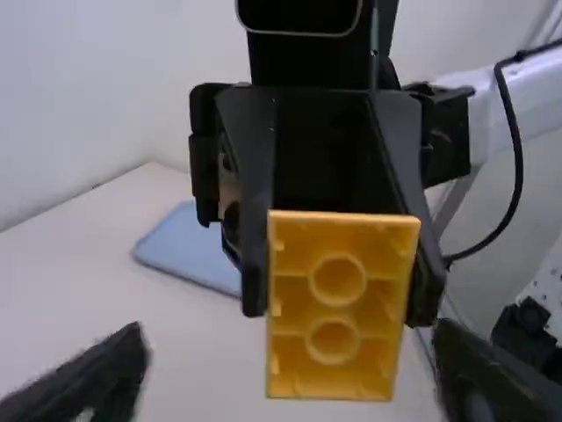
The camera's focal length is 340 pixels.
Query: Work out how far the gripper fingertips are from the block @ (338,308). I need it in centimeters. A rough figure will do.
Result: about 3 centimeters
